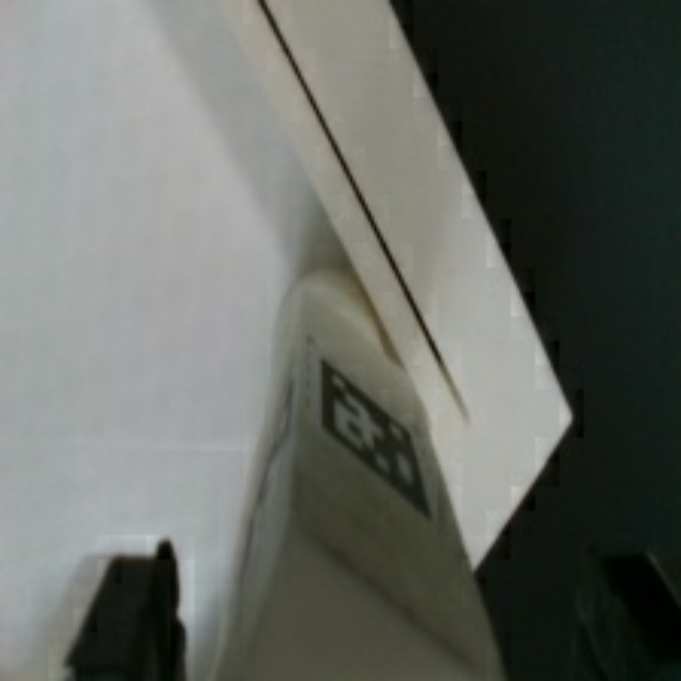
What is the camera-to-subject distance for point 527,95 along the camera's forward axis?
5.54 inches

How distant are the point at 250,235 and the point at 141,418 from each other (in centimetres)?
4.5

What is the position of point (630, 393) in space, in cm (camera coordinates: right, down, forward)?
(9.3, 1.1, 15.8)

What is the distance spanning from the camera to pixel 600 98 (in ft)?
0.470

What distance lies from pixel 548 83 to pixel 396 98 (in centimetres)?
5.7

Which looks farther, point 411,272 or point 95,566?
point 95,566

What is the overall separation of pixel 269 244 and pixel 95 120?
0.162ft

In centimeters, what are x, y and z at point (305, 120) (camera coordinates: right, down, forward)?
(-0.9, -2.8, 11.1)

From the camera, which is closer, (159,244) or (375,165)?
(375,165)

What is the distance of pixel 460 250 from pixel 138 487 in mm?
103

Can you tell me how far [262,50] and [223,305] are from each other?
0.158 ft

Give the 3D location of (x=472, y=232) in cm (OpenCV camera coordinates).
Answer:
(3.1, -1.4, 11.9)

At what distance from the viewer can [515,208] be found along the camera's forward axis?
0.145 m

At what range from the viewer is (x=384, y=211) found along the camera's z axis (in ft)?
0.380

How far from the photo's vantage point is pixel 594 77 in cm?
14.2

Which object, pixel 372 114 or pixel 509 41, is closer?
pixel 372 114

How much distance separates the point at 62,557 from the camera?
0.484 ft

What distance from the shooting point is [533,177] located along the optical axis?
0.145 m

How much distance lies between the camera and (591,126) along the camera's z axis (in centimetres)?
14.4

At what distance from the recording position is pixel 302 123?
11.1 centimetres

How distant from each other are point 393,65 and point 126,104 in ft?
0.238
